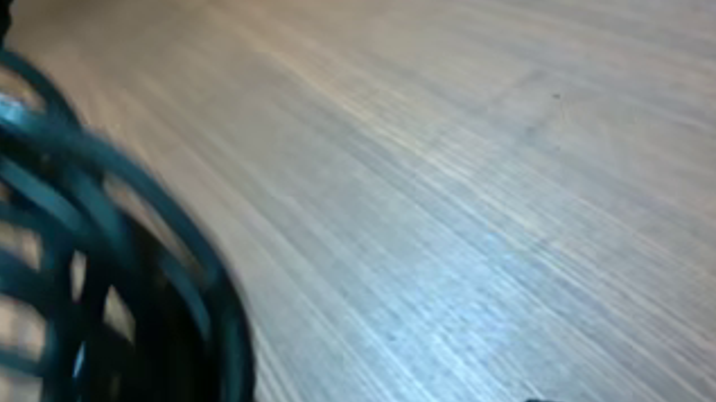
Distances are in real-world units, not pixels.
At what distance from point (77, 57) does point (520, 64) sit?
0.469 m

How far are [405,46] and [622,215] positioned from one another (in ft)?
0.719

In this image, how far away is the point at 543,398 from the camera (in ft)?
0.987

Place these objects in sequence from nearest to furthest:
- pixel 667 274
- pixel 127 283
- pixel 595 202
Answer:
pixel 127 283 < pixel 667 274 < pixel 595 202

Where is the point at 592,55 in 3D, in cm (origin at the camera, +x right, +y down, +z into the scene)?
(13.5, -8.5, 44.2)

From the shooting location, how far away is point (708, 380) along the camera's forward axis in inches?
11.29

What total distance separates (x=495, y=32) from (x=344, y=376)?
0.862 ft

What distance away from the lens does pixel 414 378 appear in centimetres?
32.5

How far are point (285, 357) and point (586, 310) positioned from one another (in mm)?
137

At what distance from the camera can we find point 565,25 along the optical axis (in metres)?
0.472

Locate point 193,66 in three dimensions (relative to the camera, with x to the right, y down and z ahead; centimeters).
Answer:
(-14.1, -11.5, 60.9)

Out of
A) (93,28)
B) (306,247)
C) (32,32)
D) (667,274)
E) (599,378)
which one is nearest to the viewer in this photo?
(599,378)

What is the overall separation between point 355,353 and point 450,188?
0.108 m

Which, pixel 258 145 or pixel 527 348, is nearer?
pixel 527 348

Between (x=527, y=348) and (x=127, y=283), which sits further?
(x=527, y=348)

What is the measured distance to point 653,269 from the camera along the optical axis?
0.327 m

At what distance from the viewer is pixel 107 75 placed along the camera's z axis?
661 mm

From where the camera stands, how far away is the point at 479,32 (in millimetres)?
498

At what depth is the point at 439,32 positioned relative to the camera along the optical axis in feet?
1.688

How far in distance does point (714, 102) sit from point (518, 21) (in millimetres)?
146

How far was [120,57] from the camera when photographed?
2.217ft

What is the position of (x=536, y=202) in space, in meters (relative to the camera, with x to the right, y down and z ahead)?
(0.086, 0.000, 0.374)
